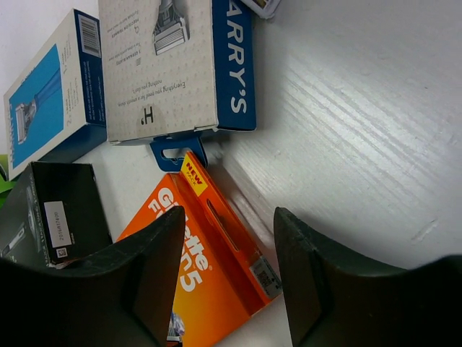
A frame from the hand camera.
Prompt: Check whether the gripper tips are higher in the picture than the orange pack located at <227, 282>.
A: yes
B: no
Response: A

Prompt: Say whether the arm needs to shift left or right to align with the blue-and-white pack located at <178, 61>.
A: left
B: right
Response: A

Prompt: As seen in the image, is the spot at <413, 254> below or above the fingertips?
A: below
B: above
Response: A

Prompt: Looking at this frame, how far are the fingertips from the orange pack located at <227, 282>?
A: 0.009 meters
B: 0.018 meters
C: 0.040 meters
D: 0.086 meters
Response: C

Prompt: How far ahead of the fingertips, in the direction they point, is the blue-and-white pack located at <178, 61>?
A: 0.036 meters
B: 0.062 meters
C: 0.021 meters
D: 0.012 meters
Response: B

